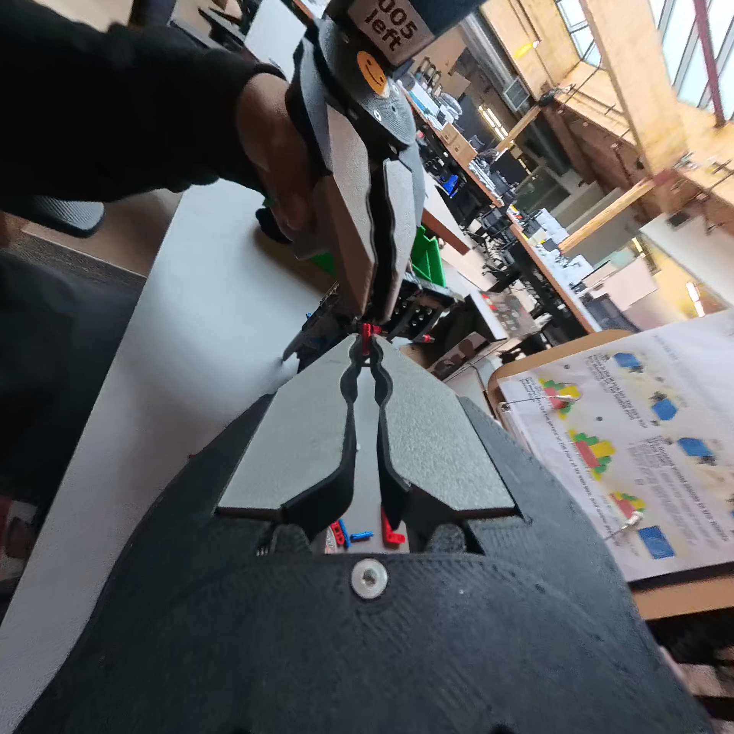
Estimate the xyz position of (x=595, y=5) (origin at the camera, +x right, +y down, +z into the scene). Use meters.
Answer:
(2.783, -4.400, 3.752)

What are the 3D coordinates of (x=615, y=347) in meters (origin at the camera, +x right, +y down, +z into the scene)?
(0.372, -0.029, 0.462)

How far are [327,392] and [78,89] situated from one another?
26.6 centimetres

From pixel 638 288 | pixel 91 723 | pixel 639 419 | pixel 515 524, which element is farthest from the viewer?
pixel 638 288

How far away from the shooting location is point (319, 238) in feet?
0.543

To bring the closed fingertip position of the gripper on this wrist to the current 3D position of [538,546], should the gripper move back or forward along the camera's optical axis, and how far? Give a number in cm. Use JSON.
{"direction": "back", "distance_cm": 9.5}

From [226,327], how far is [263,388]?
75mm

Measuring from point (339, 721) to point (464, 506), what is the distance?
3.9 centimetres

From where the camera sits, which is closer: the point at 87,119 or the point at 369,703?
the point at 369,703

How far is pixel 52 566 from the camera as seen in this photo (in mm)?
160

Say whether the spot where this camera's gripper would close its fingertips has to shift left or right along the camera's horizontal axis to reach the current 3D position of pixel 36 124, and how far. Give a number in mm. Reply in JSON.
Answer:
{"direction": "left", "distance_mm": 216}

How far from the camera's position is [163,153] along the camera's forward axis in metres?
0.216

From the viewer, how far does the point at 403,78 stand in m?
4.569

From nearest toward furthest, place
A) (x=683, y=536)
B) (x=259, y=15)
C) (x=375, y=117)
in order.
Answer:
1. (x=375, y=117)
2. (x=683, y=536)
3. (x=259, y=15)

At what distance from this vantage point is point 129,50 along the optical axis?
0.618 feet

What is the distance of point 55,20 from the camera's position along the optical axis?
189 mm

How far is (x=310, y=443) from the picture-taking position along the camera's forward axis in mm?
79

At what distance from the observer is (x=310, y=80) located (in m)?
0.144

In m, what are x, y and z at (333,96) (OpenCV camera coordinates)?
(-0.017, -0.136, 0.155)

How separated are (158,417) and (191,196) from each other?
0.299m

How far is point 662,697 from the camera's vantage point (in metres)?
0.041

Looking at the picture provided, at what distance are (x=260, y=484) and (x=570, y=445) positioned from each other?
0.479m

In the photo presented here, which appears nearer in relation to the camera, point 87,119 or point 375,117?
point 375,117

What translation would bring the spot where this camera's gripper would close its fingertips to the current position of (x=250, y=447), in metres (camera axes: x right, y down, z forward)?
(-0.029, 0.034, -0.075)

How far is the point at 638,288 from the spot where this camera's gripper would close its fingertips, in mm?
4995

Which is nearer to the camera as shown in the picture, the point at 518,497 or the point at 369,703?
the point at 369,703

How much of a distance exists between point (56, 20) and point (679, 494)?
69.7 cm
